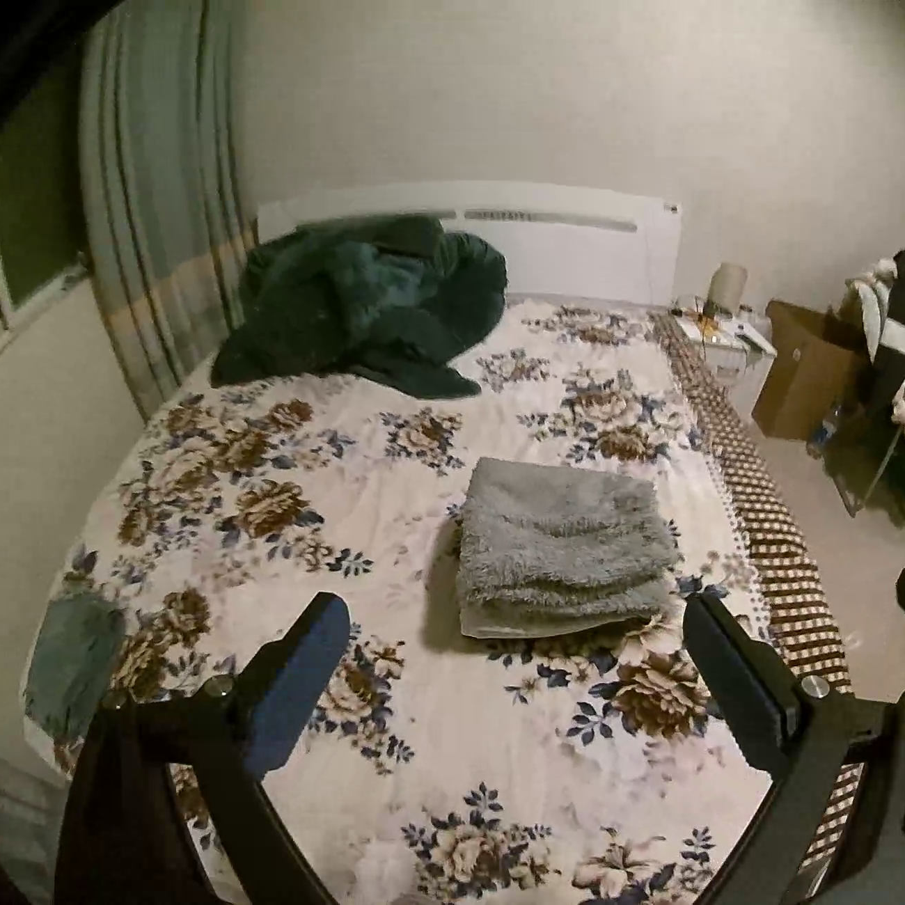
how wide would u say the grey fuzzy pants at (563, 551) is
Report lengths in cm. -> About 29.2 centimetres.
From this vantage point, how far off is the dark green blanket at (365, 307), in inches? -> Depth: 40.3 inches.
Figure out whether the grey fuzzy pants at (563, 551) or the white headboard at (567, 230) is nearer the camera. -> The grey fuzzy pants is in front.
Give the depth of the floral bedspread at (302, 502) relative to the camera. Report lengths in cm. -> Approximately 79.5 centimetres.
